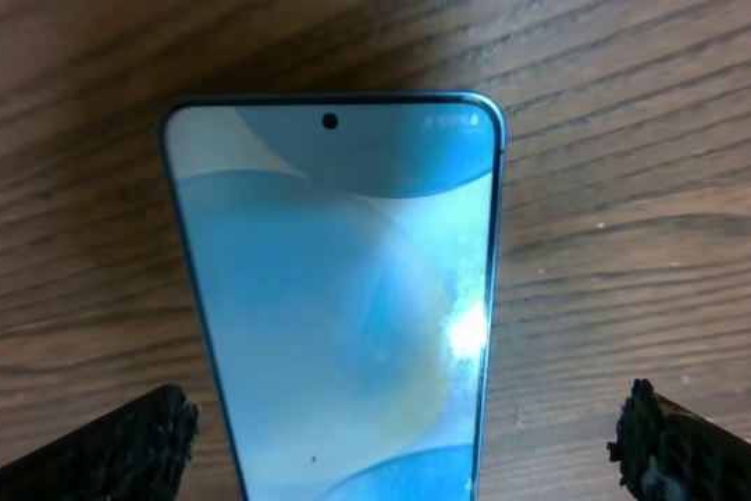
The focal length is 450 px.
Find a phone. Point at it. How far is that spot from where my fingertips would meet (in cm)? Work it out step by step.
Where the fingertips would meet: at (409, 411), depth ≈ 9.5 cm
Phone: at (337, 187), depth ≈ 9.9 cm
Ahead = object depth − fingertip depth = 9.9 − 9.5 = 0.4 cm
Right of the fingertips ≈ -1.6 cm
Down from the fingertips ≈ -4.8 cm
Total distance = √(ahead² + right² + down²) = √(0.4² + (-1.6)² + (-4.8)²) = 5.1 cm
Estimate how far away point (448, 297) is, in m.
0.11
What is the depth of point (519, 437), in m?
0.15
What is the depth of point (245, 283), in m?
0.11
